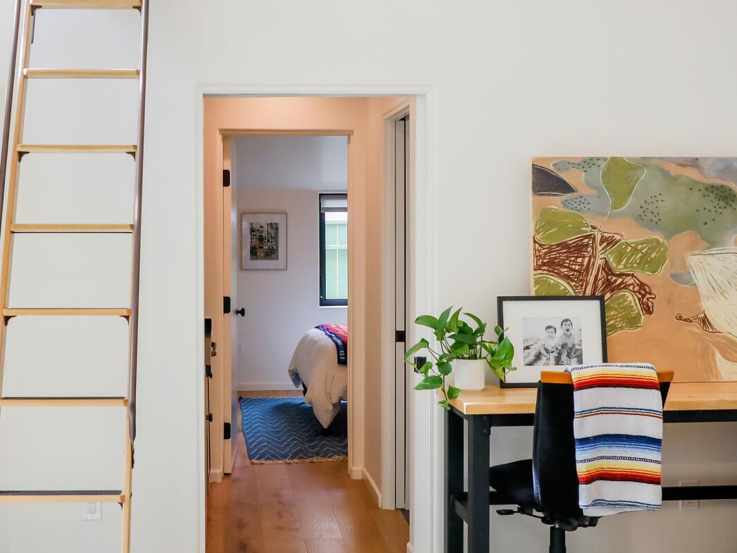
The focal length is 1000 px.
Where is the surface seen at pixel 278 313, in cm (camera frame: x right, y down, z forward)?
(-84, 35, 932)

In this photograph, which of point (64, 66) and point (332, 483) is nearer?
point (64, 66)

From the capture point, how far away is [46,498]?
9.18 ft

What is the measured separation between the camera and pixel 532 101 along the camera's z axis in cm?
385

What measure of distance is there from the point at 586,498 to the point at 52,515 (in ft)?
6.49

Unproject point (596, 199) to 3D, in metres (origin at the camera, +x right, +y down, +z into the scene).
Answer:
(0.88, -0.29, 3.82)

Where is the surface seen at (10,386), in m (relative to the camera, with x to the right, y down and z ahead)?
(-1.33, 0.41, 3.70)

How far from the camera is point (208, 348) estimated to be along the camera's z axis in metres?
5.50

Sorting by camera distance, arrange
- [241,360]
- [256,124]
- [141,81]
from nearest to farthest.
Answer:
[141,81] < [256,124] < [241,360]

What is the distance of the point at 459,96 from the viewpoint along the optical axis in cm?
382

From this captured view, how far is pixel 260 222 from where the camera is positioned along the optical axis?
9.33 m

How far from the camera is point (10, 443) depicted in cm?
368

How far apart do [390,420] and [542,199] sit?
5.34 ft

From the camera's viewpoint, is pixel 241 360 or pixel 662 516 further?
pixel 241 360

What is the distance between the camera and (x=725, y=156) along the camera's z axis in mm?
3898

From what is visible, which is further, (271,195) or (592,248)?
(271,195)

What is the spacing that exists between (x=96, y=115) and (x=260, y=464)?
3.04 metres

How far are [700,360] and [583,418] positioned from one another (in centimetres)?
99

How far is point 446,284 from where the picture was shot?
382cm

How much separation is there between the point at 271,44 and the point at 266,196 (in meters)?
5.62

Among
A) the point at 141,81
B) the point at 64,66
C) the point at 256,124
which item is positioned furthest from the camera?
the point at 256,124

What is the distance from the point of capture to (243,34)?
3762mm

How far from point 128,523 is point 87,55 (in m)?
1.89
